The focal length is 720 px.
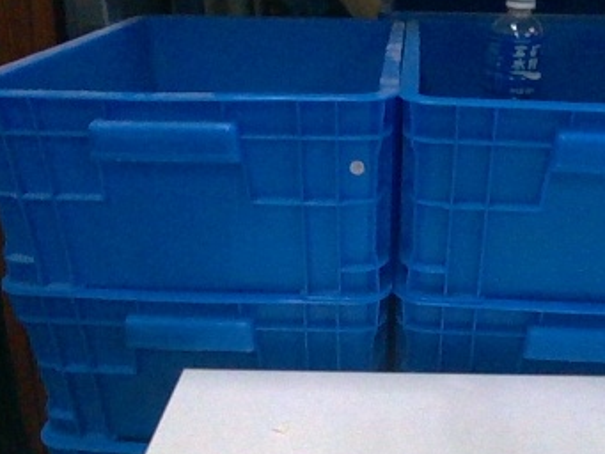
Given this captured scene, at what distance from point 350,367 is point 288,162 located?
17.9cm

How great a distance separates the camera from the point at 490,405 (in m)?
0.51

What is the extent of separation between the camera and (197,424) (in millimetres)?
508

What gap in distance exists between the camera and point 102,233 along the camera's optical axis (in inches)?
22.07

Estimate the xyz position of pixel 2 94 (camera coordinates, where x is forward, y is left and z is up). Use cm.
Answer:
(52.8, 20.2, 8.8)

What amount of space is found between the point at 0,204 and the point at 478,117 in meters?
0.36

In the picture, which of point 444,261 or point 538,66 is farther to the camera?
point 538,66

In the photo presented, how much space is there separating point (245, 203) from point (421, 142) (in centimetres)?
13.4

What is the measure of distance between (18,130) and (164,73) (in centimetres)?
40.1

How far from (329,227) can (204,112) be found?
0.12 m

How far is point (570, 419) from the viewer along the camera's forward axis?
1.602ft

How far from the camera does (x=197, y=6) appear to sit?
119.6cm

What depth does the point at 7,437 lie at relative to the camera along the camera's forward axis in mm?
1091

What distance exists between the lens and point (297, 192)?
0.53 metres

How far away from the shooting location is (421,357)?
58.2 centimetres

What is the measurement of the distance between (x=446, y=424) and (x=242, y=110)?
260mm

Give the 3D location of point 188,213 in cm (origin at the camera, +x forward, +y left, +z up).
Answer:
(54.4, 8.2, 0.8)

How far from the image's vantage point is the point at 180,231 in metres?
0.55

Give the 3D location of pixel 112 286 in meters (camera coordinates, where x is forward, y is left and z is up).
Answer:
(0.579, 0.148, -0.048)

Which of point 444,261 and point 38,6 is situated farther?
point 38,6

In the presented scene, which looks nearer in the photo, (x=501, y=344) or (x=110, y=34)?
(x=501, y=344)
